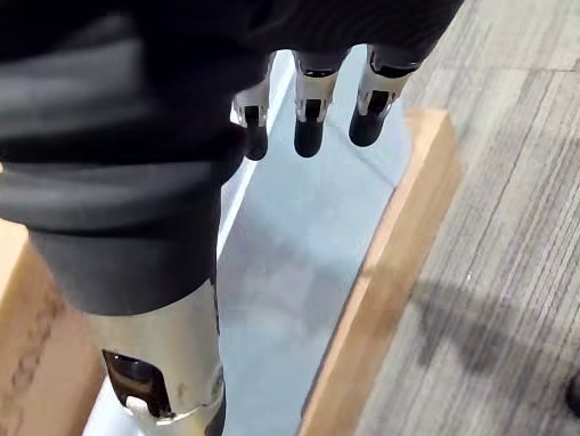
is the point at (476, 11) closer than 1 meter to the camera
yep

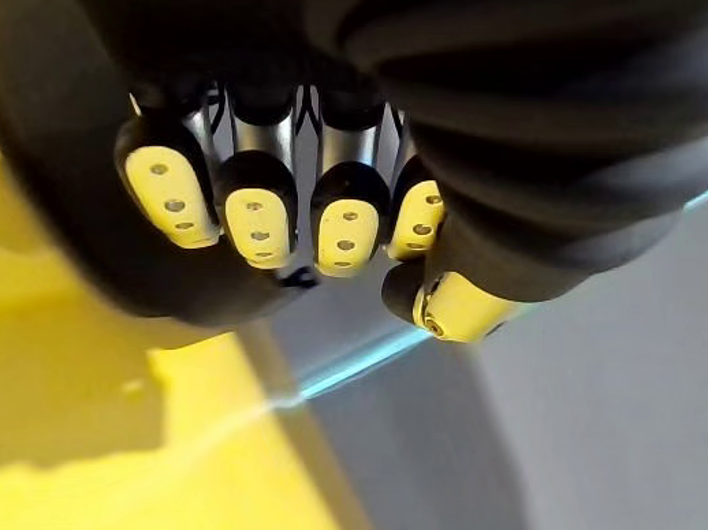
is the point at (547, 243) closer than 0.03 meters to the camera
nope

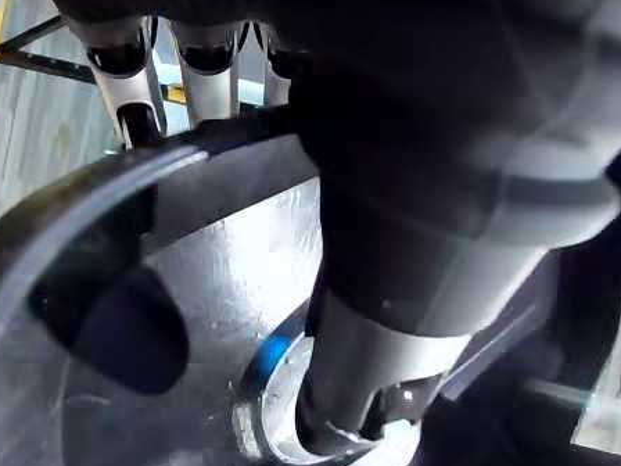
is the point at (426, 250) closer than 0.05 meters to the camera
nope

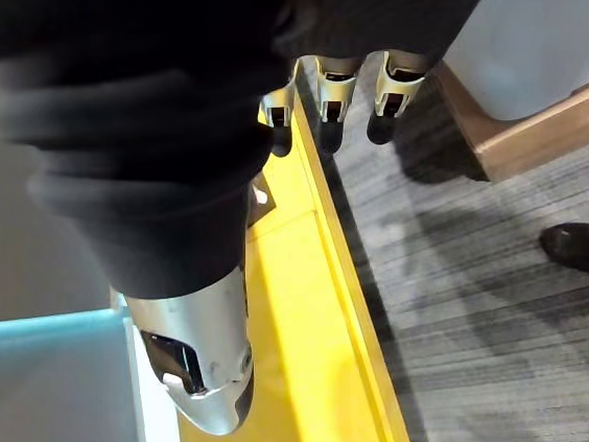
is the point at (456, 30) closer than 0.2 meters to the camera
yep

